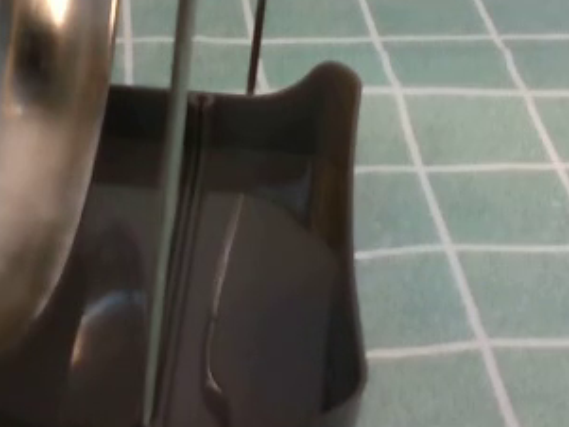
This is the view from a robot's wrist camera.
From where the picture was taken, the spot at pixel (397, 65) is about 46.8 cm away.
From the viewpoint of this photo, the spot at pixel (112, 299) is 36.2 cm away.
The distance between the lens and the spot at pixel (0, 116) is 32.0 cm.
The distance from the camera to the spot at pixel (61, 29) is 33.5 cm.
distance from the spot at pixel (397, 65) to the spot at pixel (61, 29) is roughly 17.4 cm
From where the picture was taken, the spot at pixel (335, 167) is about 39.7 cm away.
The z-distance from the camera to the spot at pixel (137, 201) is 39.4 cm.
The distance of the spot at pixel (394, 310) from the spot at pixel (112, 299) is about 8.9 cm.
